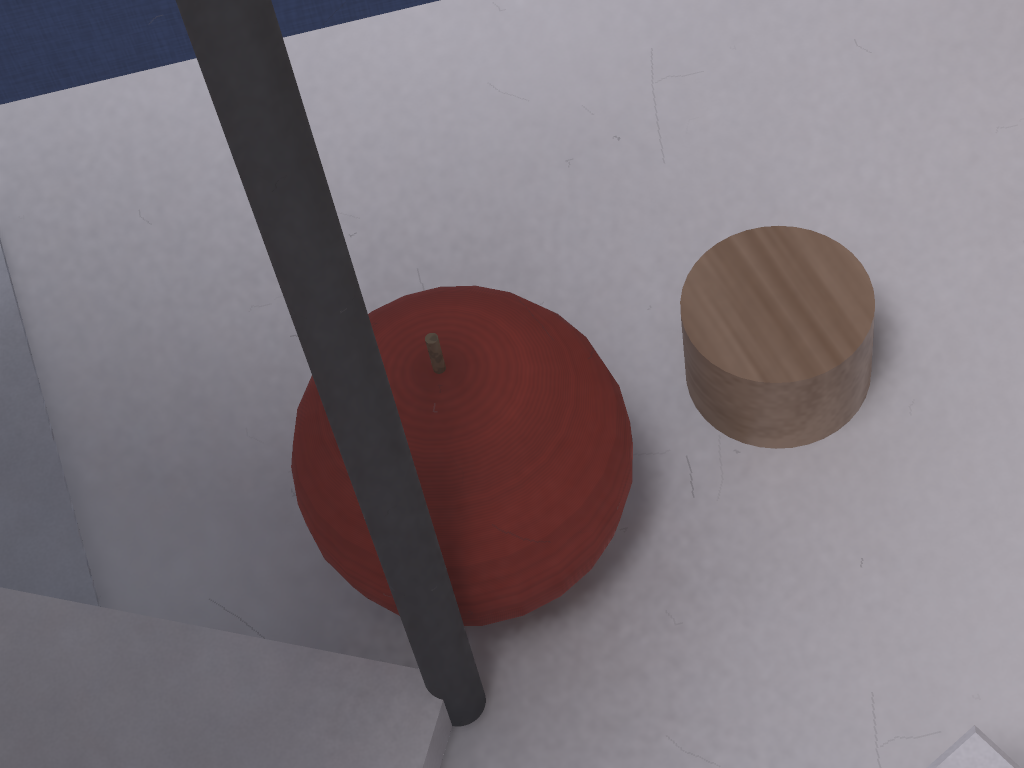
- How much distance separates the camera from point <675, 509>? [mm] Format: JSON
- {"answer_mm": 430}
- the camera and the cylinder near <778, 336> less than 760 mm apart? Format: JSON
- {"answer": true}
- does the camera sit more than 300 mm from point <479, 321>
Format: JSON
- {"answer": true}
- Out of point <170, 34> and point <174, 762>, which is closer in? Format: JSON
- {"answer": "point <174, 762>"}
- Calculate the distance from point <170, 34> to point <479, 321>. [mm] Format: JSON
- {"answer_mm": 597}
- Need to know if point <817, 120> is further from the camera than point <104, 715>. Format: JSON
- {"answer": true}
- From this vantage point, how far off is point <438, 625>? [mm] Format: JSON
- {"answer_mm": 369}
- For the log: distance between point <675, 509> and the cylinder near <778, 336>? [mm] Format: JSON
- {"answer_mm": 44}
